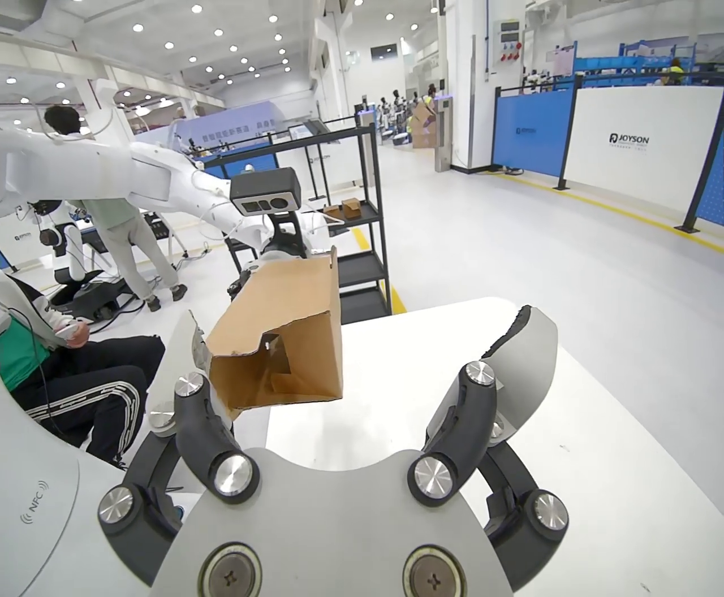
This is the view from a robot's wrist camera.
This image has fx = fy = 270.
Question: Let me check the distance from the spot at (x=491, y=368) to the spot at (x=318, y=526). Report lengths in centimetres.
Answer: Somewhere around 6.0 cm.

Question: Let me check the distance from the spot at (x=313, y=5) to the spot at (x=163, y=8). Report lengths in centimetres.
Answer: Somewhere around 228.2 cm.

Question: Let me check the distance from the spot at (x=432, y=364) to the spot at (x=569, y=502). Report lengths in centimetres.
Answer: Somewhere around 28.3 cm.

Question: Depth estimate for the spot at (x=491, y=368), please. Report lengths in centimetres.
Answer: Approximately 7.9 cm.

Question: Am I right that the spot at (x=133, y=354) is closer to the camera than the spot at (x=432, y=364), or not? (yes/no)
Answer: no

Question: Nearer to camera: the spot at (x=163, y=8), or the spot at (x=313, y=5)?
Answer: The spot at (x=163, y=8) is the nearer one.

